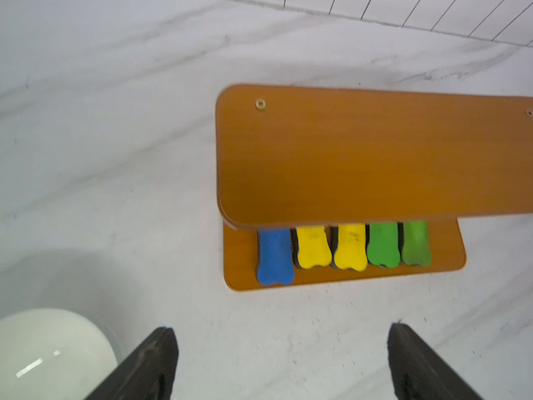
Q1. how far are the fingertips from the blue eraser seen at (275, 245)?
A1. 175 mm

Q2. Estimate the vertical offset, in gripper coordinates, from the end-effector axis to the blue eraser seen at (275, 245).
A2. down: 86 mm

